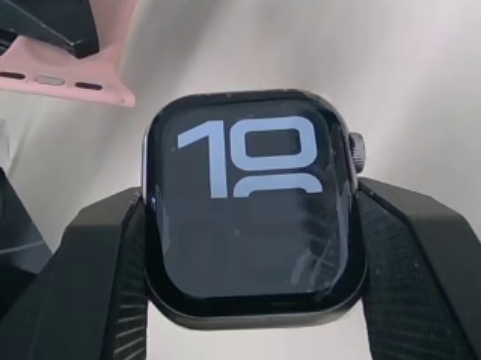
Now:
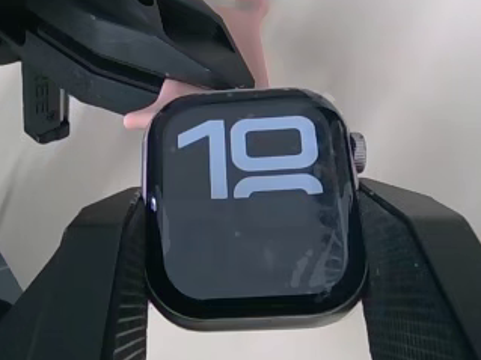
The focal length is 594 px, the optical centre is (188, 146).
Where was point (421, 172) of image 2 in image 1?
[381, 114]
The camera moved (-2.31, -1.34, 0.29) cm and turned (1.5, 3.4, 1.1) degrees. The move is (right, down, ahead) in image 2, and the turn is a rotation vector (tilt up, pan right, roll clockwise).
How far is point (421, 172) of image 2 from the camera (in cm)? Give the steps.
Same point in image 1: (381, 114)
Lens distortion: small
With the camera's turn undone = (381, 114) rotated by (-1.5, -3.4, -1.1) degrees = (342, 127)
Shift in x = 342 - 421 = -79 px
Pixels from centre = 342 - 188 = 154 px
Depth = (focal length · move right - pixels from centre · move ahead) / shift = (594 · (-2.31) - 154 · 0.29) / (-79) = (-1372.14 - 44.66) / (-79) = -1416.8 / (-79) = 17.9 cm
